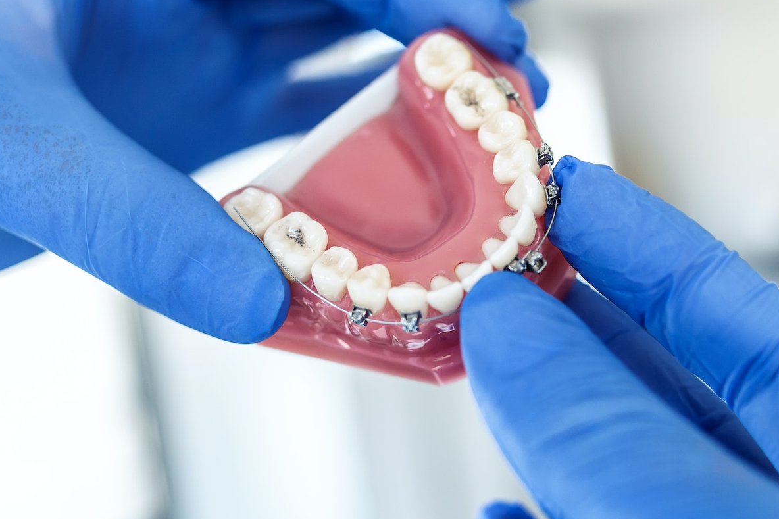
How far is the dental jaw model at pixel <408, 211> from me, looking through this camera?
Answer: 17.5 centimeters
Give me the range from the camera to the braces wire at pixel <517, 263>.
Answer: 15.9 centimeters
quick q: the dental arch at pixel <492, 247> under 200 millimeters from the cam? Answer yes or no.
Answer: yes
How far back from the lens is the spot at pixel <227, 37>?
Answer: 21.8 centimeters
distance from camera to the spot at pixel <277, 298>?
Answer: 15.0 centimeters
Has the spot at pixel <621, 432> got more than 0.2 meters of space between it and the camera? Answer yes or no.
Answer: no
